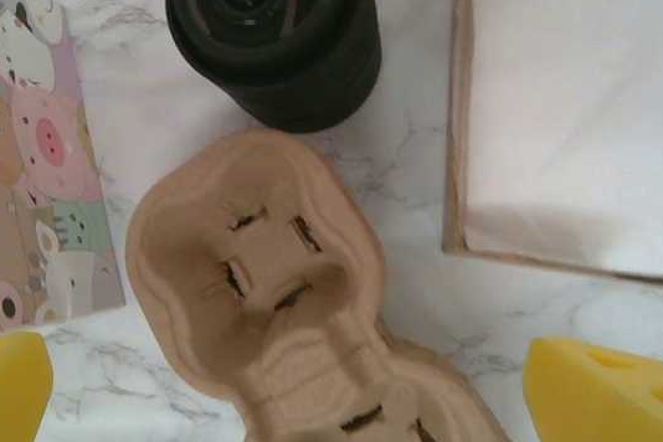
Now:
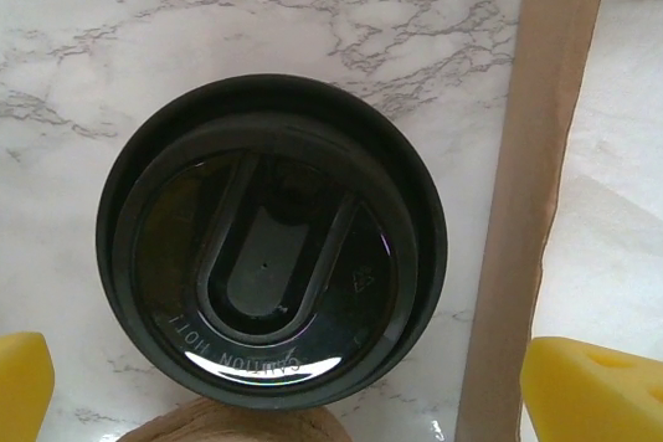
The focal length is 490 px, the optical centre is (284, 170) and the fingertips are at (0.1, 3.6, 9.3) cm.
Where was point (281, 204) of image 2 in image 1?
out of view
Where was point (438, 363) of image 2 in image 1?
[424, 166]
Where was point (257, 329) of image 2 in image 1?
[249, 8]
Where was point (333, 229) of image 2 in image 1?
out of view
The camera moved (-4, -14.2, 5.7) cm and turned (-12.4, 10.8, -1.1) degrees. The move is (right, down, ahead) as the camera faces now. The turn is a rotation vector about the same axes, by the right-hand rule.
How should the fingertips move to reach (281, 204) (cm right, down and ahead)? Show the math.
In image 1: out of view, so can't triangulate
Depth by eye ≈ 10.7 cm
Right of the camera = (x - centre x) * depth / focal length = (281 - 284) * 10.7 / 490 = -0.1 cm
Down from the camera = (y - centre y) * depth / focal length = (204 - 170) * 10.7 / 490 = 0.7 cm
Offset = (right, down, depth) - fingertips = (-0.1, 0.7, 10.7) - (0.1, 3.6, 9.3) = (-0.2, -2.9, 1.4) cm
Between the fingers? no
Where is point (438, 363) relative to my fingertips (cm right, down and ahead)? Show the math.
In image 1: (424, 166)
Lens distortion: small
With the camera's turn undone = (424, 166) rotated by (12.4, -10.8, 1.1) degrees = (331, 62)
Disparity in y = 62 - 363 = -301 px
Pixels from centre = 62 - 170 = -108 px
Depth = (focal length * move down - pixels from centre * move ahead) / disparity = (490 * (-14.2) - (-108) * 5.7) / (-301) = (-6958 - (-615.6)) / (-301) = -6342.4 / (-301) = 21.1 cm
Right of the camera = (x - centre x) * depth / focal length = (438 - 284) * 21.1 / 490 = 6.6 cm
Down from the camera = (y - centre y) * depth / focal length = (363 - 170) * 21.1 / 490 = 8.3 cm
Offset = (right, down, depth) - fingertips = (6.6, 8.3, 21.1) - (0.1, 3.6, 9.3) = (6.5, 4.7, 11.8) cm
Between the fingers? no
